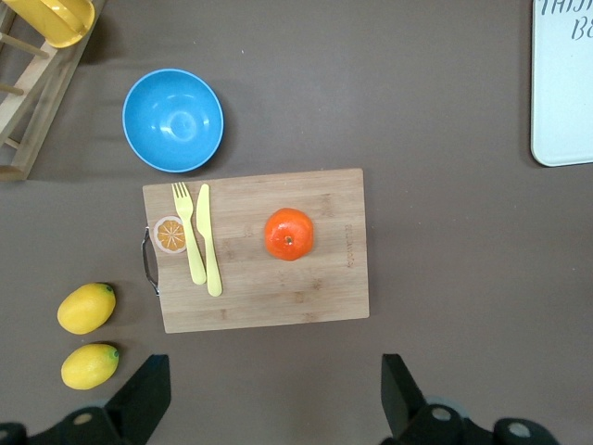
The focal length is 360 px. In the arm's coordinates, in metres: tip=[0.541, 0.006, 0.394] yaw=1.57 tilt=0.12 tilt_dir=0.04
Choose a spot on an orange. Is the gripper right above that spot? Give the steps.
Orange: at (289, 227)
Going straight down, the gripper lands at: (290, 222)
Gap right in the picture ≈ -0.001 m
Gap up in the picture ≈ -0.007 m
Picture right, in the arm's axes = (cos(yaw), sin(yaw)) = (cos(1.57), sin(1.57)) = (0.001, 1.000)
Picture up, in the arm's axes = (-sin(yaw), cos(yaw)) = (-1.000, 0.001)
Move = gap right · picture right + gap up · picture up = -0.001 · (0.001, 1.000) + (-0.007) · (-1.000, 0.001) = (0.007, -0.001) m
New position = tip + move = (0.541, 0.006) + (0.007, -0.001) = (0.548, 0.005) m
Length of the move = √(0.007² + (-0.001)²) = 0.007 m
Lined up (within 0.02 m)? 0.007 < 0.02, so yes
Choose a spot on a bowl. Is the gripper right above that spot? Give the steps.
Bowl: at (171, 115)
Going straight down, the gripper lands at: (290, 222)
Gap right in the picture ≈ -0.166 m
Gap up in the picture ≈ 0.148 m
Picture right, in the arm's axes = (cos(yaw), sin(yaw)) = (cos(1.57), sin(1.57)) = (0.001, 1.000)
Picture up, in the arm's axes = (-sin(yaw), cos(yaw)) = (-1.000, 0.001)
Move = gap right · picture right + gap up · picture up = -0.166 · (0.001, 1.000) + 0.148 · (-1.000, 0.001) = (-0.148, -0.166) m
New position = tip + move = (0.541, 0.006) + (-0.148, -0.166) = (0.393, -0.160) m
Length of the move = √((-0.148)² + (-0.166)²) = 0.222 m
Lined up (within 0.02 m)? 0.222 ≥ 0.02, so no
